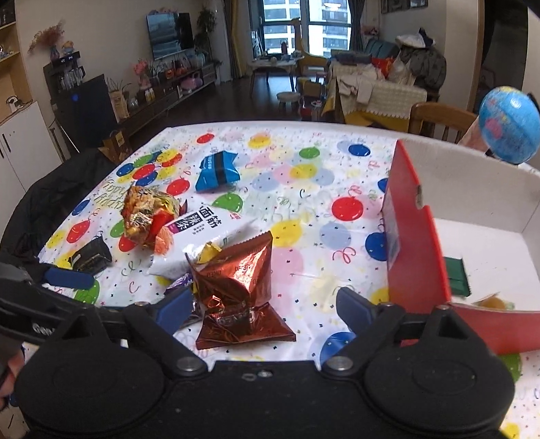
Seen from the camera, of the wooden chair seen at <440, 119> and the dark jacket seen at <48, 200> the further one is the wooden chair.
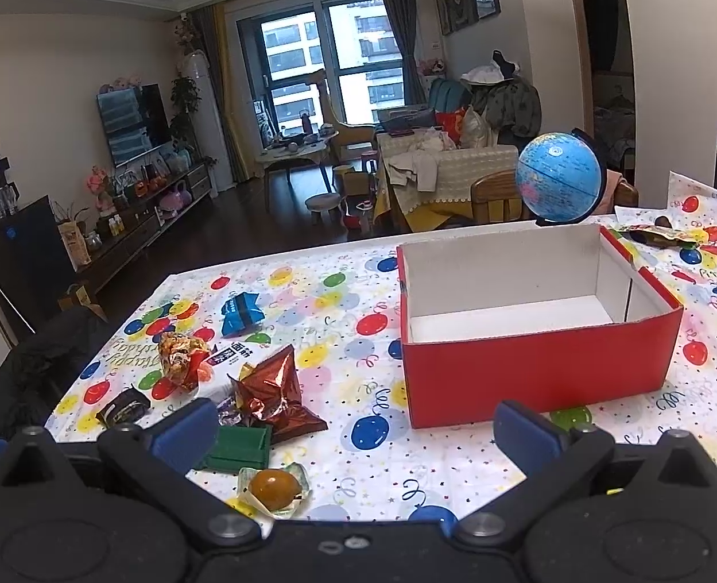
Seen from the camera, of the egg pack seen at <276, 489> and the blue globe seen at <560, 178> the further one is the blue globe.
